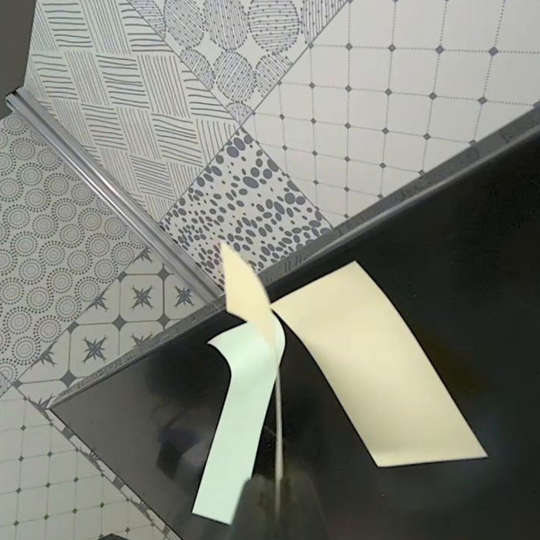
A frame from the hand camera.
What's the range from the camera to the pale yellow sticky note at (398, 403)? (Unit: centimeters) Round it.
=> About 19 cm.
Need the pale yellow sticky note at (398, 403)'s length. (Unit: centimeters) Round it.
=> Probably 8 cm.
